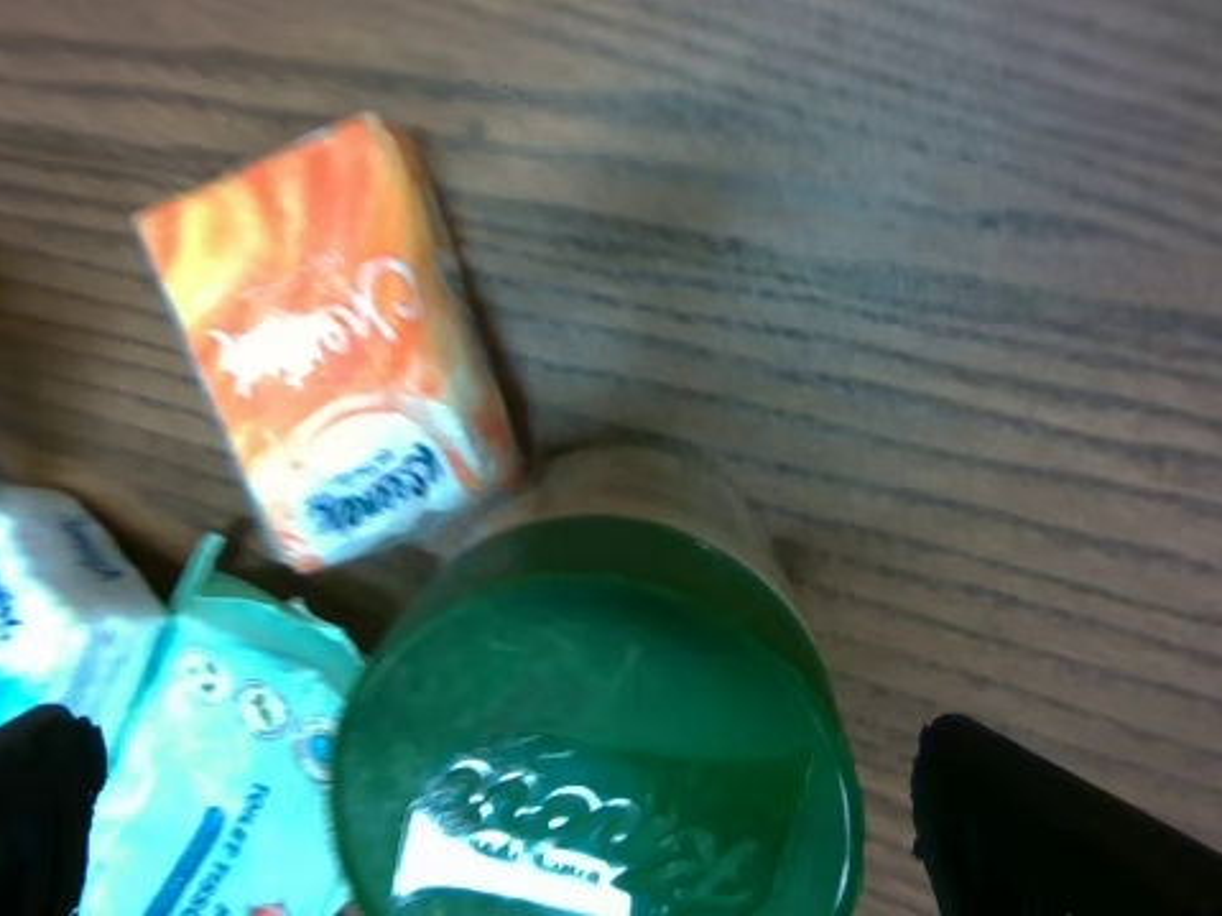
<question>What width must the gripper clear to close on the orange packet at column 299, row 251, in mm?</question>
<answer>51</answer>
